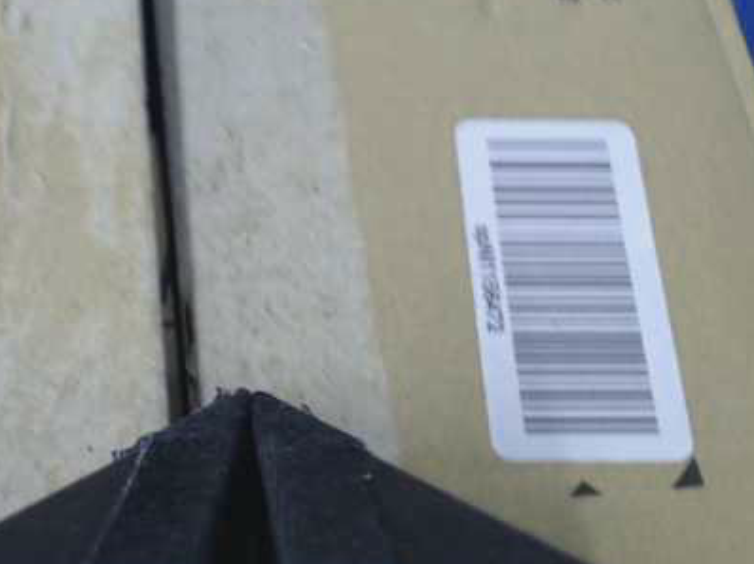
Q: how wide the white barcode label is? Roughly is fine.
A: 0.03 metres
